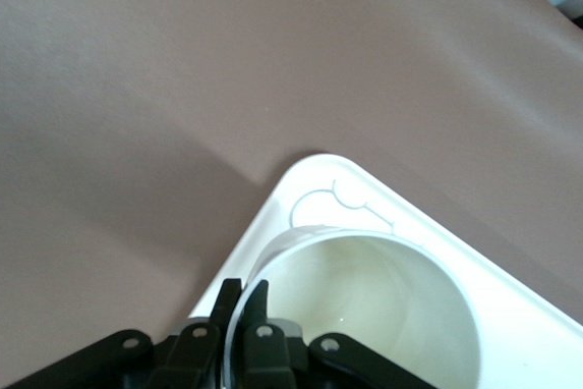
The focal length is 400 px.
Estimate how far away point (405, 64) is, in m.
0.268
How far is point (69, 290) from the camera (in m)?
0.237
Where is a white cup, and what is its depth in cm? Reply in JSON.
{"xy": [369, 285], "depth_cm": 18.5}
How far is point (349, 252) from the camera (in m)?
0.191
